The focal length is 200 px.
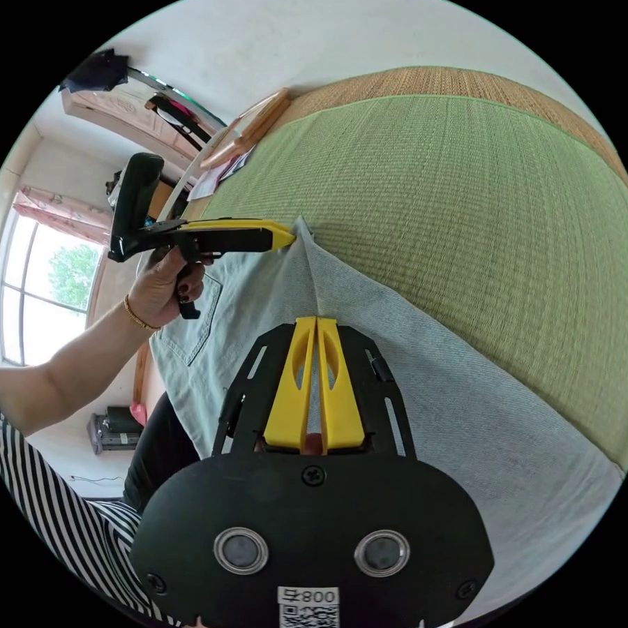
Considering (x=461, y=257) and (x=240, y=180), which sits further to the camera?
(x=240, y=180)

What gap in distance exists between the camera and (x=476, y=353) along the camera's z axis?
0.432ft

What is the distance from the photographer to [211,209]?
0.60 metres

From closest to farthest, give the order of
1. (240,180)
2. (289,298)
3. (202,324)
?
(289,298) → (202,324) → (240,180)

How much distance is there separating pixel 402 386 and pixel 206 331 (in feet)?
1.20

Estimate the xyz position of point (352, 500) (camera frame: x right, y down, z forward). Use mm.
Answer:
(10, 48, 36)

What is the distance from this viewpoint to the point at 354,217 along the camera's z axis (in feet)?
0.85

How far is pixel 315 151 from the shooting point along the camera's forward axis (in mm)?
363

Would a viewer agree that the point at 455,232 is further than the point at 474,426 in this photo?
Yes

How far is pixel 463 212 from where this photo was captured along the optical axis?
0.578 feet

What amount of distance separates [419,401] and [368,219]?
230 millimetres

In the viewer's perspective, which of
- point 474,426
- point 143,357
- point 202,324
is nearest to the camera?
point 474,426

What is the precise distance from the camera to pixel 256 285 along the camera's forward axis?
30.6 cm

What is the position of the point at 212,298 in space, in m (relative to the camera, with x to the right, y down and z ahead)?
(-0.214, -0.034, 0.383)

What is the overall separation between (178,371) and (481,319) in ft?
1.80

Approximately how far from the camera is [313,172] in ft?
1.11

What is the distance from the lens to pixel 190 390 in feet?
1.13

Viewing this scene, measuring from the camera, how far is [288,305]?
9.95 inches

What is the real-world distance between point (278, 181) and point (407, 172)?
30.1cm

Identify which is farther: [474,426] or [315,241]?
[315,241]

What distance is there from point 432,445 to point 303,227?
28.0 centimetres

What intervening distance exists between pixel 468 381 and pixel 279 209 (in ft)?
1.33

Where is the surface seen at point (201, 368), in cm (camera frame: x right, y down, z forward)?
(-22.4, 10.4, 34.3)
